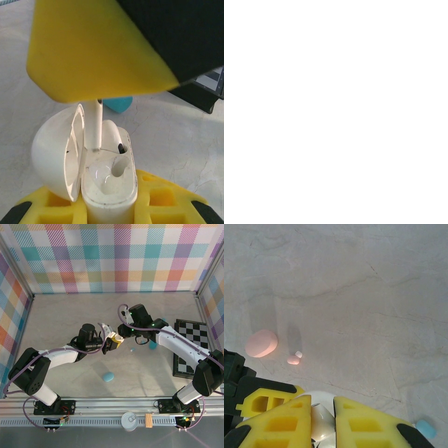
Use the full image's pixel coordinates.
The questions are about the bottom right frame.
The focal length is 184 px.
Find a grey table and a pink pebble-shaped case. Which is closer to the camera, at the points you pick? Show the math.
Grey table: at (383, 294), depth: about 27.6 cm
Pink pebble-shaped case: at (261, 343), depth: about 31.6 cm
Depths: 27.6 < 31.6
Closer: grey table
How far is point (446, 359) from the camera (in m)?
0.228
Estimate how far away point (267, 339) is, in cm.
31.3
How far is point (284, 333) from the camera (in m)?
0.331
